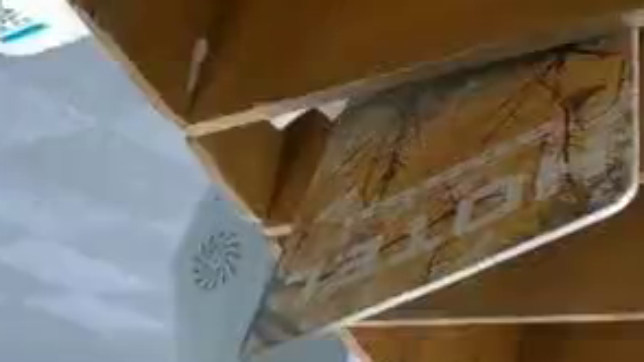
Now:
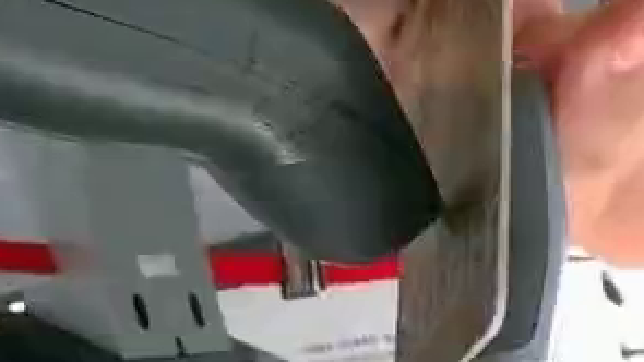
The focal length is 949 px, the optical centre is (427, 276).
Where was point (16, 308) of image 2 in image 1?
out of view
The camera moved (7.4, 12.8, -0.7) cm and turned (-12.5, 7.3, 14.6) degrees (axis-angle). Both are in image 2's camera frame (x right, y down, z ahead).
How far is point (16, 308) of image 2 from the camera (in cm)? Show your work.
In image 1: out of view, so can't triangulate
Depth by eye ≈ 131.9 cm
